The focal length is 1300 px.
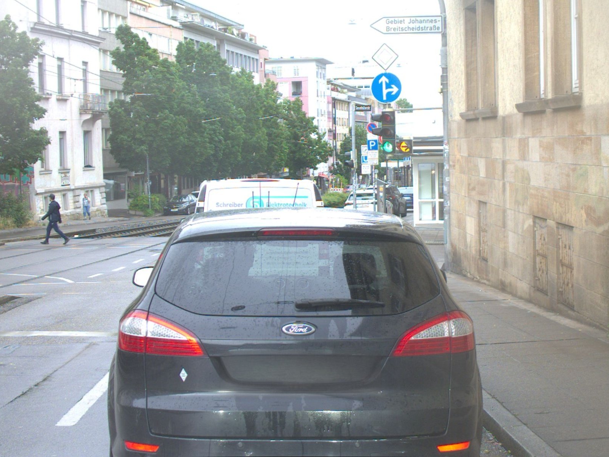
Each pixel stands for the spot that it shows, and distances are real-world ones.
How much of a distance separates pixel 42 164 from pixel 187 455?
224ft

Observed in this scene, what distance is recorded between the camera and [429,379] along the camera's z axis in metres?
5.64

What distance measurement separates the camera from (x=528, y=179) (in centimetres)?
1773

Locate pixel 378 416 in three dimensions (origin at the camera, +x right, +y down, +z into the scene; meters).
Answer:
(0.31, 0.79, 5.53)

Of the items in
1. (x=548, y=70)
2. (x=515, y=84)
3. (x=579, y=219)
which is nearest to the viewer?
(x=579, y=219)

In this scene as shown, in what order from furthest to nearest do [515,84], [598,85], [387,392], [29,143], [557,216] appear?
[29,143] > [515,84] > [557,216] > [598,85] > [387,392]

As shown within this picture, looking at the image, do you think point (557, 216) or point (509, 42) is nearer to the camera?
point (557, 216)

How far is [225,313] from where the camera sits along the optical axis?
5.58m

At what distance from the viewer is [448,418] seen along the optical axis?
18.5ft

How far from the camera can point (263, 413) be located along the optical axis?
5532mm

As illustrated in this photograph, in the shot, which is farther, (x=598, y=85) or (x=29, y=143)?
(x=29, y=143)

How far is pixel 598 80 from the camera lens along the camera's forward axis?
13.6 metres

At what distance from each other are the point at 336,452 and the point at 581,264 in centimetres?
982

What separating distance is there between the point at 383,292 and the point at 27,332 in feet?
34.1

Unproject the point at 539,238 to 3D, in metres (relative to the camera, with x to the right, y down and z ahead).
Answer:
(3.08, 0.14, 17.14)

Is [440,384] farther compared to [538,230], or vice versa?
[538,230]

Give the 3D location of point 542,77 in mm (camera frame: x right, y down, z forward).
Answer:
(3088, -1941, 16960)

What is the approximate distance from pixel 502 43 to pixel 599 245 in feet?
23.7

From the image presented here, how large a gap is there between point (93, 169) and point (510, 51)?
62935 millimetres

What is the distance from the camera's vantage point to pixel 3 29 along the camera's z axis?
207 ft

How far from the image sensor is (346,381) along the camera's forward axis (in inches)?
218

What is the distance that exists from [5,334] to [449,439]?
34.3 ft

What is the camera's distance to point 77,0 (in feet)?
255
